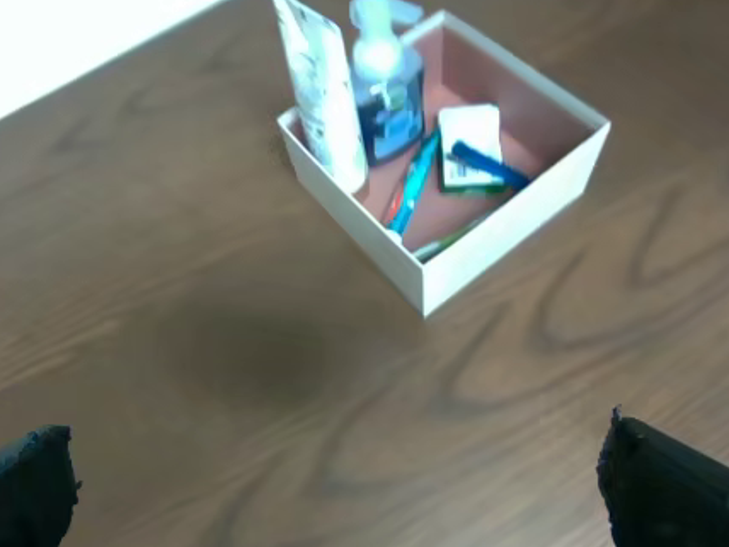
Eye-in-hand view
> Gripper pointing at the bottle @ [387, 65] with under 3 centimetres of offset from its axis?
no
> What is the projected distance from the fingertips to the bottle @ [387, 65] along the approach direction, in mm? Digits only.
396
